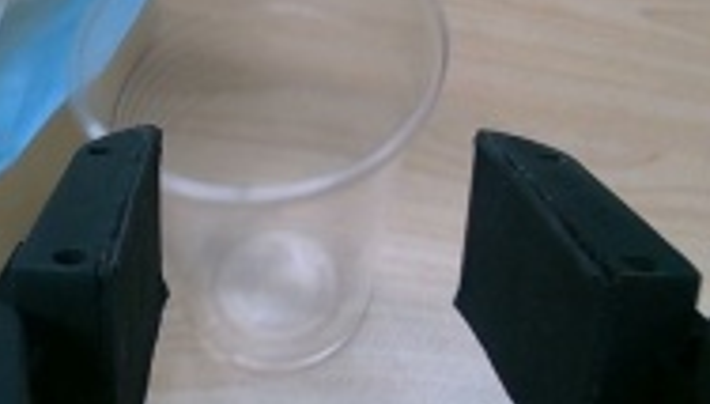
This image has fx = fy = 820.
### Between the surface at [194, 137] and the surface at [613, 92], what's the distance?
about 5.2 inches

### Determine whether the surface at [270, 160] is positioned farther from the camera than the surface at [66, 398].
yes

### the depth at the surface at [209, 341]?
about 8.5 inches

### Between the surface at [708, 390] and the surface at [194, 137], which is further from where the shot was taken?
the surface at [194, 137]

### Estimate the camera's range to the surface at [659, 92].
about 10.6 inches

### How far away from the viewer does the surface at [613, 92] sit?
about 10.6 inches

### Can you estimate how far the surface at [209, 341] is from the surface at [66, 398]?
about 5.6 inches

